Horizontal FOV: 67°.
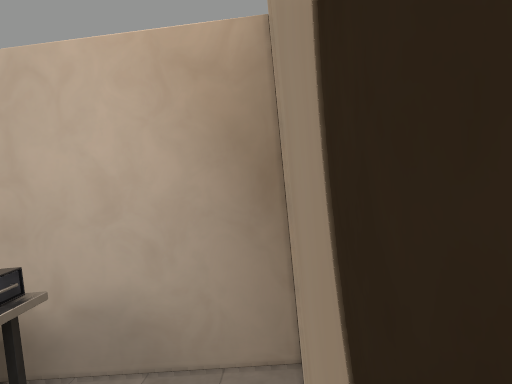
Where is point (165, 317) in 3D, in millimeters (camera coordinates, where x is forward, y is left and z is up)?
(2743, 641, -888)

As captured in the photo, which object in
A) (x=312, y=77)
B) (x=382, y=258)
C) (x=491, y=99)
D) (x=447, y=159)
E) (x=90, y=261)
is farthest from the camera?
(x=90, y=261)

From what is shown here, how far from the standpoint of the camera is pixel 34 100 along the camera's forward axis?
8.937ft

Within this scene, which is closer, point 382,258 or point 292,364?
point 382,258

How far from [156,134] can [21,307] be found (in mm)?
1311

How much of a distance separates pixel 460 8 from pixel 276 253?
242.3 centimetres

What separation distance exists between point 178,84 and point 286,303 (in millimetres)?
1677

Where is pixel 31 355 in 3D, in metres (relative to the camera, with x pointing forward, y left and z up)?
(2.830, 1.639, -1.194)

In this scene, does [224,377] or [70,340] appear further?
[70,340]

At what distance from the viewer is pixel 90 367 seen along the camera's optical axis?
280.3 cm

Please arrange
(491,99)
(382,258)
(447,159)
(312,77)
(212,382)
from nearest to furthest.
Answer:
1. (312,77)
2. (491,99)
3. (447,159)
4. (382,258)
5. (212,382)

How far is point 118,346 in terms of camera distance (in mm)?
2780

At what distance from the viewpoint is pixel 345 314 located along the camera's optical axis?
1.225 m

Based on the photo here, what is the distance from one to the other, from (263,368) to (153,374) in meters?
0.787

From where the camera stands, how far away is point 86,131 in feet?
8.891

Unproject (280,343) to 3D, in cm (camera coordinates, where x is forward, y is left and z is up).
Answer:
(269.6, -17.0, -105.4)

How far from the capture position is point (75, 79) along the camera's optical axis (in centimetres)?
269.5

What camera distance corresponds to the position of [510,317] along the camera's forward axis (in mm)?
278

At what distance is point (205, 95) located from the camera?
263.8 centimetres

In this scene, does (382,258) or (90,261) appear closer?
(382,258)

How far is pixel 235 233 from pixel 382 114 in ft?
7.121

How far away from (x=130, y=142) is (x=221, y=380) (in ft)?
5.666

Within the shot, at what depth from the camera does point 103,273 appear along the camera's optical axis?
2758mm
